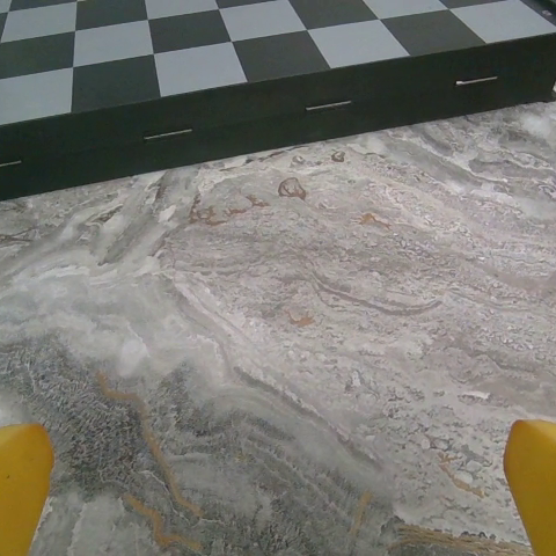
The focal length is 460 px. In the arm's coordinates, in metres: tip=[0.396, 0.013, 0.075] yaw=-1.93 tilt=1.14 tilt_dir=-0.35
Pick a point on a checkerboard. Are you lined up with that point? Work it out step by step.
Checkerboard: pixel (181, 58)
Spot straight below the gripper: (279, 513)
Error right in the image ~ -0.045 m
Error up in the image ~ 0.194 m
Image right, in the arm's axes = (cos(yaw), sin(yaw)) = (cos(-1.93), sin(-1.93)) = (-0.352, -0.936)
Image up, in the arm's axes = (-sin(yaw), cos(yaw)) = (0.936, -0.352)
Move = error right * image right + error up * image up = -0.045 * (-0.352, -0.936) + 0.194 * (0.936, -0.352) = (0.197, -0.026) m
New position = tip + move = (0.396, 0.013) + (0.197, -0.026) = (0.593, -0.013) m
Length of the move = sqrt(0.197**2 + (-0.026)**2) = 0.199 m
Lined up (within 0.02 m)? 0.199 >= 0.02, so no
